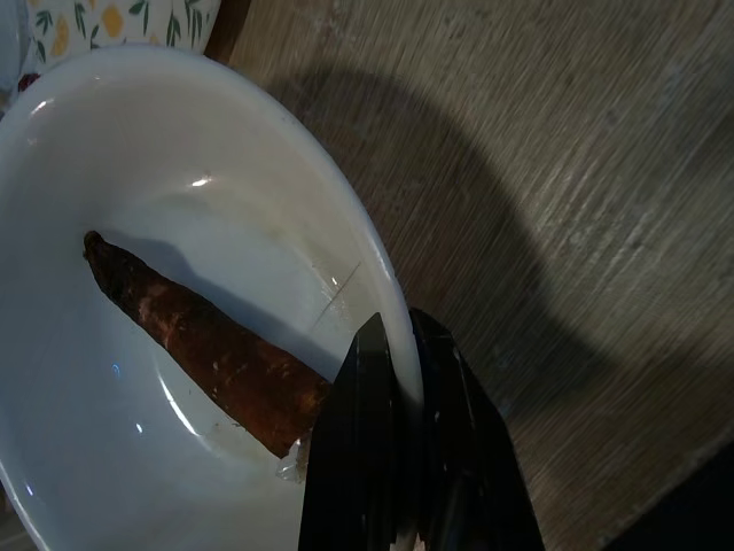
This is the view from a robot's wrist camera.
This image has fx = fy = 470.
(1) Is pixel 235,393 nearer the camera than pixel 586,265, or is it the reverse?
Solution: Pixel 586,265
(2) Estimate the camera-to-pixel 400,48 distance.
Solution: 4.8 inches
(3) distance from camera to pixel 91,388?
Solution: 6.3 inches
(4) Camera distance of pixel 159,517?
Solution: 5.8 inches
